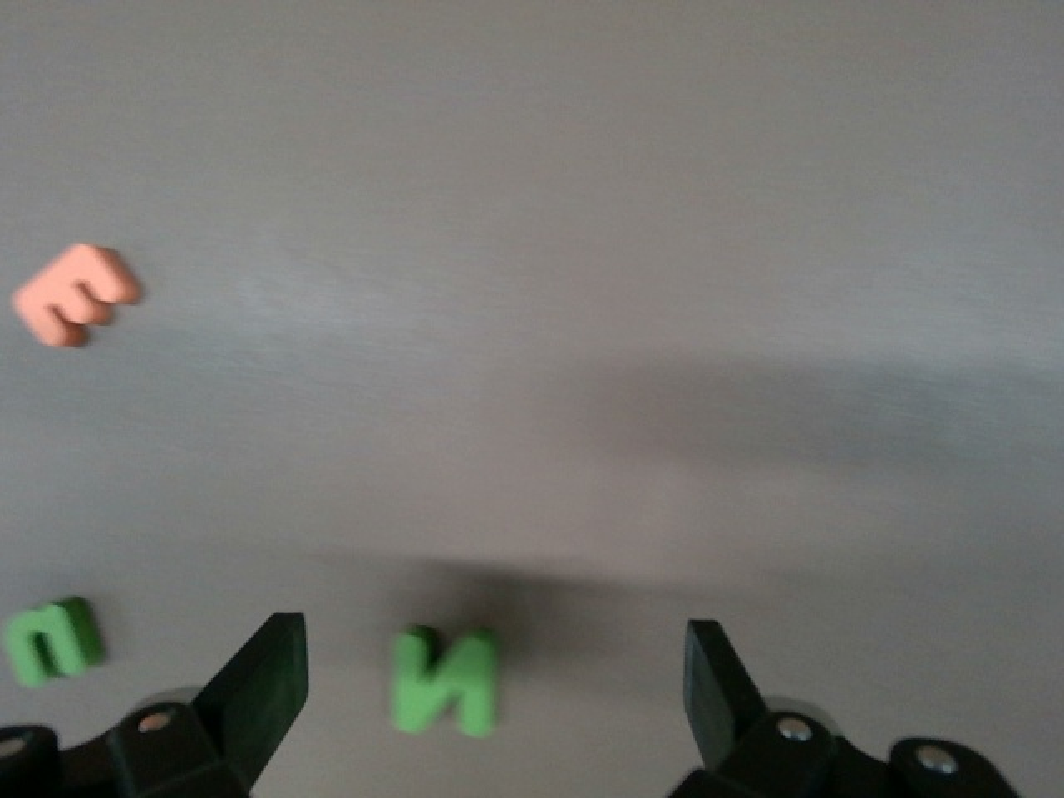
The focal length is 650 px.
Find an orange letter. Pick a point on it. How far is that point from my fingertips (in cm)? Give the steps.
Where the fingertips would meet: at (496, 649), depth ≈ 16.4 cm
Orange letter: at (78, 295), depth ≈ 20.0 cm
Ahead = object depth - fingertip depth = 20.0 - 16.4 = 3.6 cm
Right of the fingertips ≈ -13.4 cm
Down from the fingertips ≈ -9.7 cm
Distance = sqrt(ahead^2 + right^2 + down^2) = sqrt(3.6^2 + (-13.4)^2 + (-9.7)^2) = 16.9 cm
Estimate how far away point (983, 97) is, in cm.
18.5
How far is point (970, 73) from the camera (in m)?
0.185
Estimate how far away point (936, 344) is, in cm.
19.0
